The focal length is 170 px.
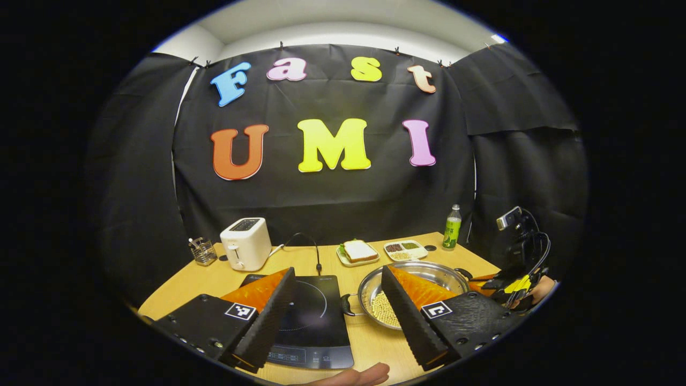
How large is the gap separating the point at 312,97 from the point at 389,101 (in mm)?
407

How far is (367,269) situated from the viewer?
1.634 ft

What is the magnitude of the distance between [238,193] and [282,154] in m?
0.298

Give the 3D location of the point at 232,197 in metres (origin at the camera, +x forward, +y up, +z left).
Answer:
(0.699, -0.010, 0.517)

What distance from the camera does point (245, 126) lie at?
0.679 metres

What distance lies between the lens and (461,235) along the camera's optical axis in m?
0.840

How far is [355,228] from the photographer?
0.805 meters

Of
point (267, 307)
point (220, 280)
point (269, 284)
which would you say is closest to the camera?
point (267, 307)

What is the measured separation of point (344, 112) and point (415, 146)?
409 millimetres

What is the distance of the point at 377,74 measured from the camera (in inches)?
29.64

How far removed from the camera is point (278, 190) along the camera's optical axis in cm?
74.4

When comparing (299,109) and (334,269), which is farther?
(299,109)

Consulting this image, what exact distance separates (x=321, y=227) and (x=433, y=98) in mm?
1069

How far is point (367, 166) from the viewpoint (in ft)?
2.612

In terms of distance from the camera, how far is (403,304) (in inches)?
3.31

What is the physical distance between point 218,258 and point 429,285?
711mm

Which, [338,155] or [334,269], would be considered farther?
[338,155]

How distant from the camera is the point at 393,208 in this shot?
2.674ft

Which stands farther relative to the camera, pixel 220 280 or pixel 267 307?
pixel 220 280

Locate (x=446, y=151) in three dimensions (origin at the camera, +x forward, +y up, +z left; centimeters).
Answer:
(82.9, 29.2, -61.2)

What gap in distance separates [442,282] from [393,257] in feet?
0.743

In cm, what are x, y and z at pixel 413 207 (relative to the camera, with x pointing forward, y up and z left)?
(83.2, -6.7, -37.5)

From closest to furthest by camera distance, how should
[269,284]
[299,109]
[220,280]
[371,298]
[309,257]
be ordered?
[269,284]
[371,298]
[220,280]
[309,257]
[299,109]
